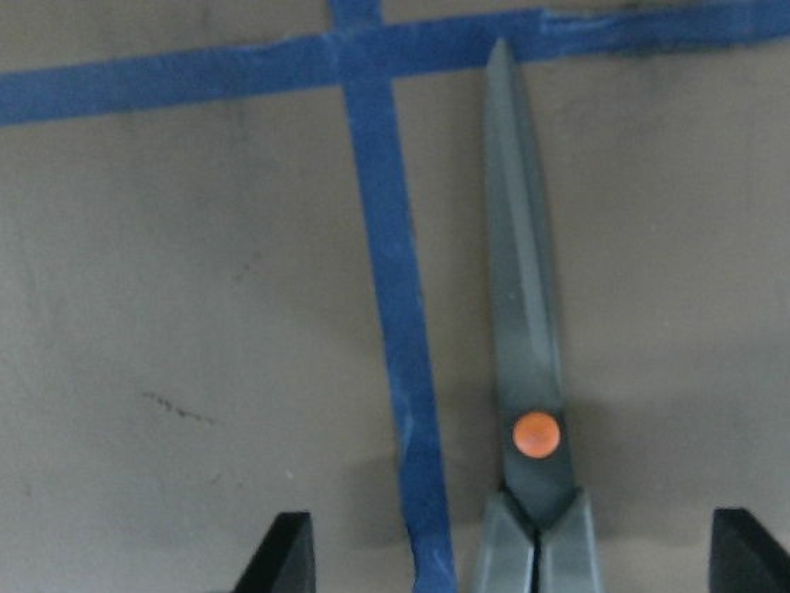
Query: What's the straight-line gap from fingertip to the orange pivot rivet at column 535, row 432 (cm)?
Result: 4.1 cm
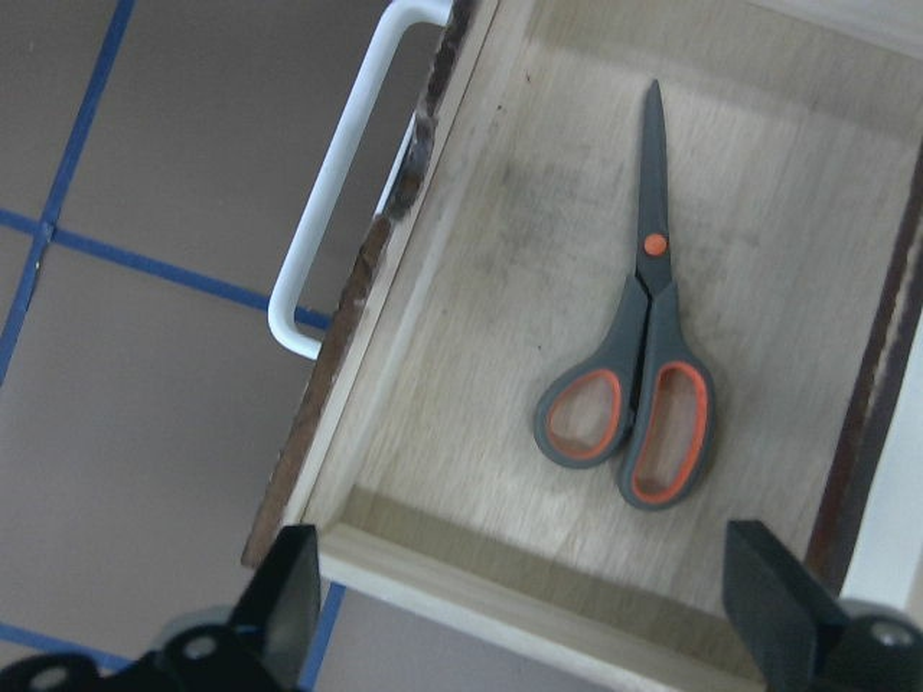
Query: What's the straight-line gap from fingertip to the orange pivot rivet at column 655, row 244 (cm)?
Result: 18.9 cm
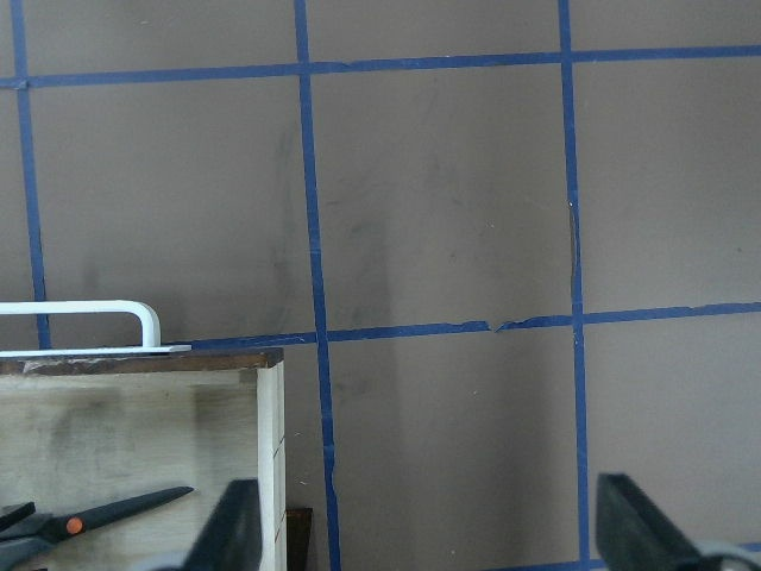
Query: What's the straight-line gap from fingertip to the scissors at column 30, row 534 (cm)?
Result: 32.9 cm
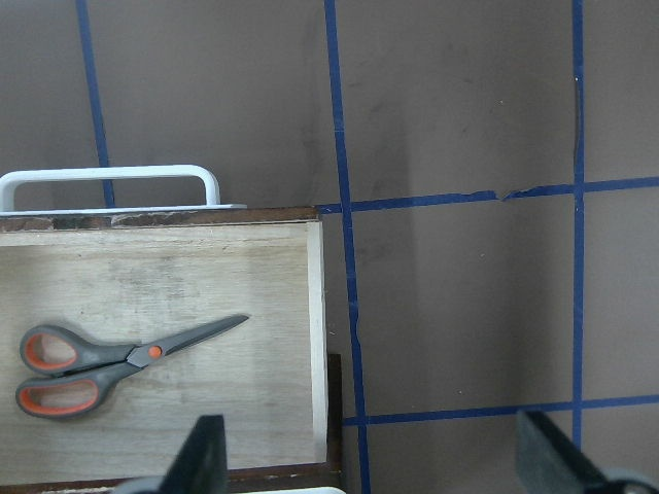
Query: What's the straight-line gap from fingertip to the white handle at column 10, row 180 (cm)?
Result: 33.9 cm
